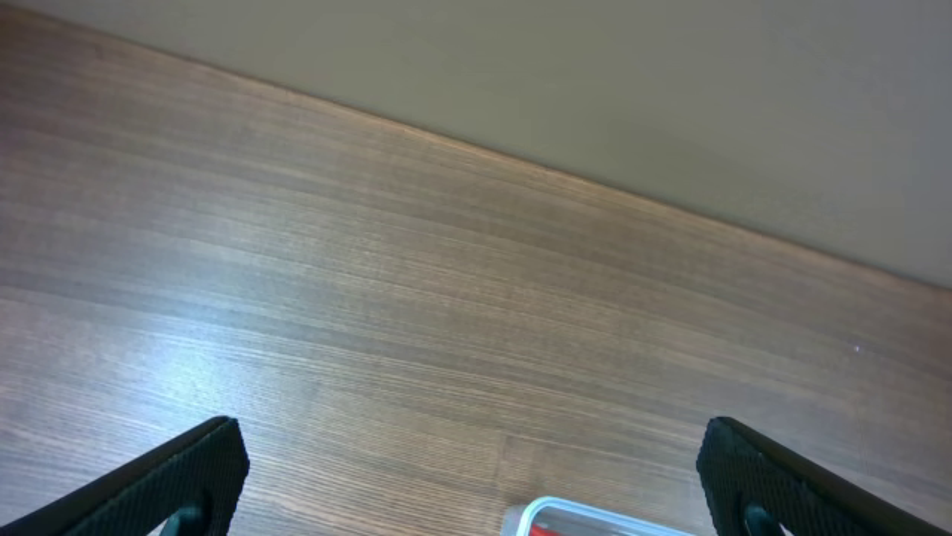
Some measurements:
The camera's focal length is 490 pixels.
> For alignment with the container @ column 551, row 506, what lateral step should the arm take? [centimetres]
right by 4.7 cm
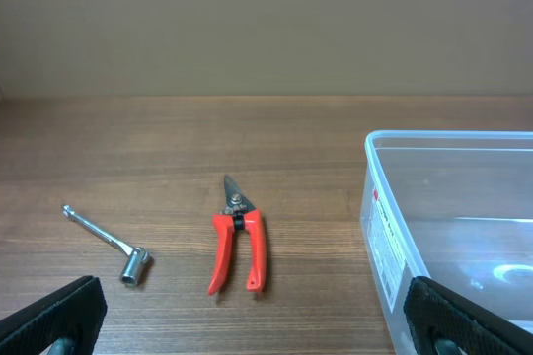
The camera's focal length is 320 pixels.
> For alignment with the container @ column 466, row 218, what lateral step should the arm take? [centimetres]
right by 22.0 cm
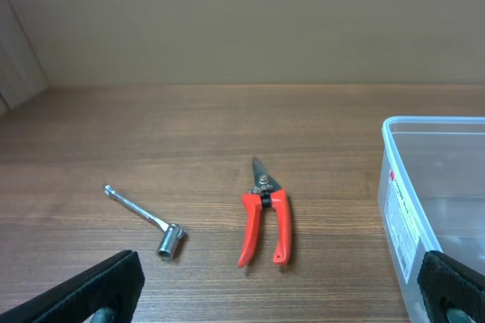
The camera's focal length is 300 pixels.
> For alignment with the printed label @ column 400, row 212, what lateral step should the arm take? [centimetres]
right by 8.9 cm
